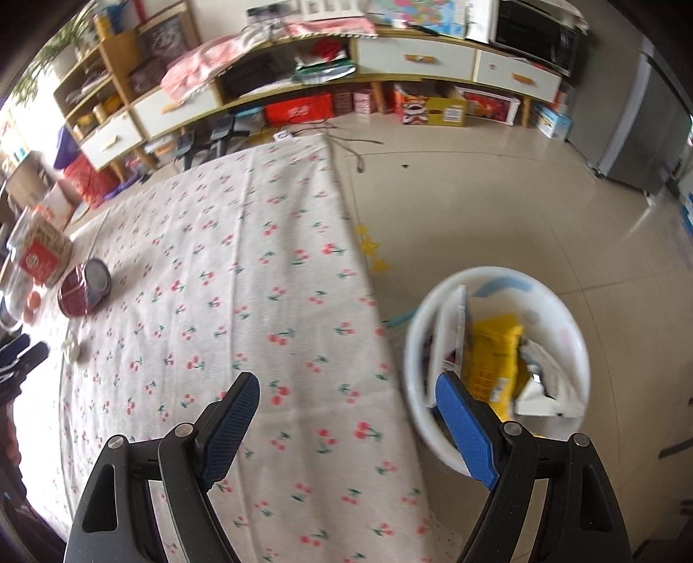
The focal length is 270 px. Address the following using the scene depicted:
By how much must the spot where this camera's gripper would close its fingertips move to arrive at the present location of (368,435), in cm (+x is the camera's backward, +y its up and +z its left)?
(-3.4, -5.0, -1.3)

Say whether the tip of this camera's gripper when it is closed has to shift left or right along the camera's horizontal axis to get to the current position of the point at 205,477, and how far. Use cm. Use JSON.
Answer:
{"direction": "left", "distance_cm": 4.1}

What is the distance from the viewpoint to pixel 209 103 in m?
0.71

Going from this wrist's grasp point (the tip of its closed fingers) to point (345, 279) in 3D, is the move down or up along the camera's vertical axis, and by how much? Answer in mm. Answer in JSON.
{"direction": "up", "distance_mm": 58}

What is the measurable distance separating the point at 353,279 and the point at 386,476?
151mm

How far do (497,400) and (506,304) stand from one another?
0.365 ft

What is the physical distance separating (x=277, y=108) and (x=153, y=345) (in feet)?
3.53

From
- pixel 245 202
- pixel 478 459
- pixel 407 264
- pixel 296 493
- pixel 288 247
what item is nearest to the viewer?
pixel 478 459

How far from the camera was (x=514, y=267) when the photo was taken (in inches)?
22.30

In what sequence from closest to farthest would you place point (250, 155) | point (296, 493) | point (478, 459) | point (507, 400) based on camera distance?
point (478, 459)
point (296, 493)
point (507, 400)
point (250, 155)

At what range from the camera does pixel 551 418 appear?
0.621ft

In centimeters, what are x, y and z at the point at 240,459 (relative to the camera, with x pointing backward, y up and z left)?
(-15.4, -10.9, 7.6)

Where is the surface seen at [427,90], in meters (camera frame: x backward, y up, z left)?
(-0.826, 0.915, -0.338)

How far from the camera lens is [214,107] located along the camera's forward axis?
737 mm

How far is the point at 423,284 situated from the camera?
0.56 meters

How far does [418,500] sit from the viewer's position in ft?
0.46

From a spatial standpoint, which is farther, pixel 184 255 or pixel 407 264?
pixel 407 264

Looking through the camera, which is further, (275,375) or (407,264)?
(407,264)

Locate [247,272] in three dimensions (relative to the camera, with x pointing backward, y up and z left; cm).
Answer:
(-22.0, 2.9, 8.7)

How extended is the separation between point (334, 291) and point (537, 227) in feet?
2.41

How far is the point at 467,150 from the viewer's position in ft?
2.58

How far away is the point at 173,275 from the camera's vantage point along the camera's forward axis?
0.753ft

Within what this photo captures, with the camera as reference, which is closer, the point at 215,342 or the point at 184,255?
the point at 215,342

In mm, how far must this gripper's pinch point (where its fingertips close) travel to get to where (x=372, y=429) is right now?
61

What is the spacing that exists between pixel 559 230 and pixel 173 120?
4.859ft

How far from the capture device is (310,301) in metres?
0.21
